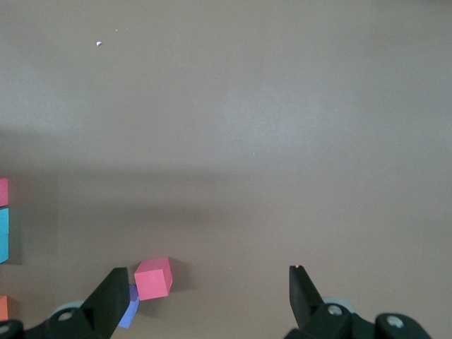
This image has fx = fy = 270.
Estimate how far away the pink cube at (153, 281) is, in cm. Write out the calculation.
Actual size: about 7.8 cm
Edge pixels: (150, 260), (157, 298)
Apparent size = sqrt((157 - 150)^2 + (298 - 260)^2) = 39 px
Depth = focal length * actual size / apparent size = 270 * 7.8 / 39 = 54.0 cm
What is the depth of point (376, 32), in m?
0.556
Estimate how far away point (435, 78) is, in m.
0.563
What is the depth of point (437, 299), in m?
0.611
